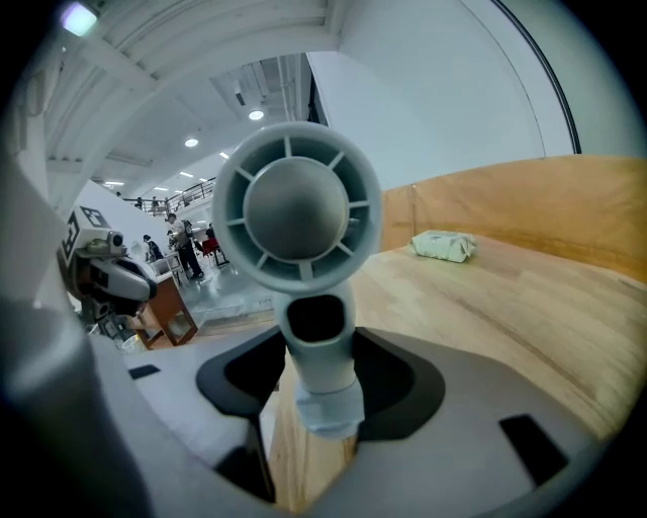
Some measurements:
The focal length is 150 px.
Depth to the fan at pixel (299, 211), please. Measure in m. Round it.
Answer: It's about 0.06 meters away.
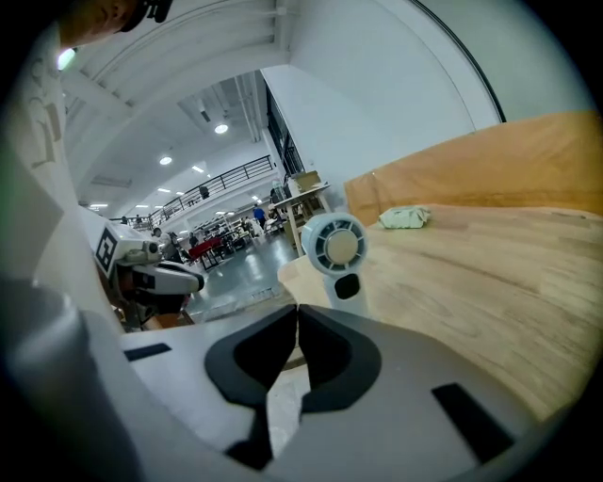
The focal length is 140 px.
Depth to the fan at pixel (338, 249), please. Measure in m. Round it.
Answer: It's about 0.12 meters away.
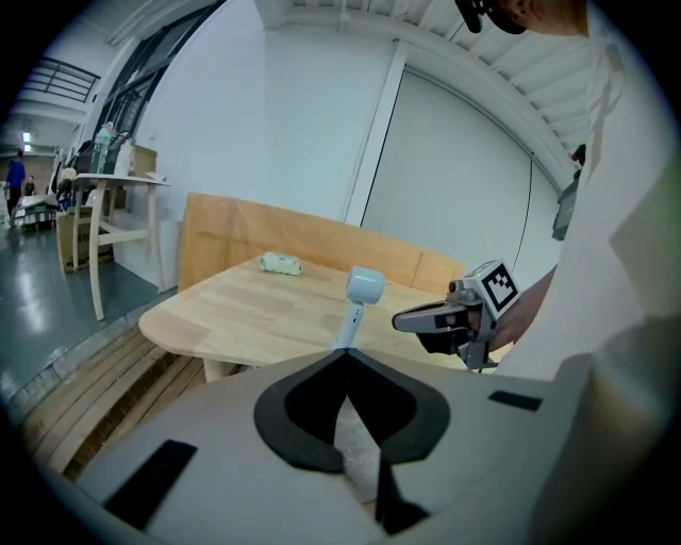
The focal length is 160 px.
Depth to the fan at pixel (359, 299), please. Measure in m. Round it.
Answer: It's about 0.26 meters away.
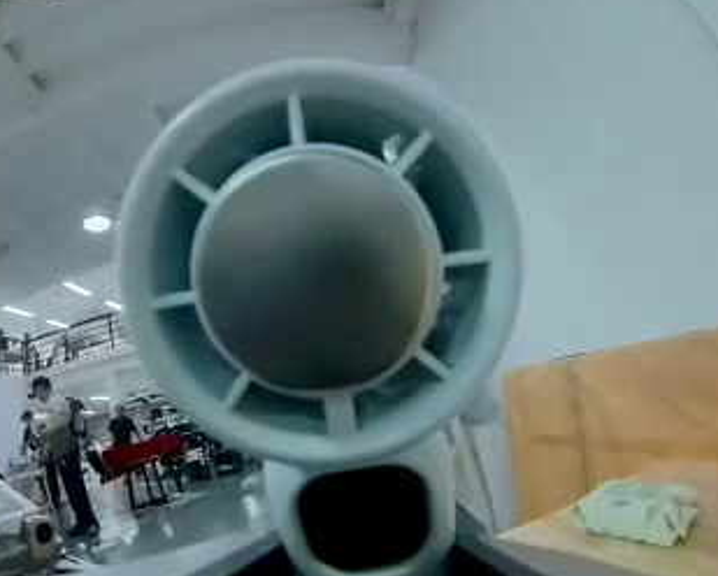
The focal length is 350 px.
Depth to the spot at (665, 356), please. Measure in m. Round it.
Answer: It's about 0.59 meters away.
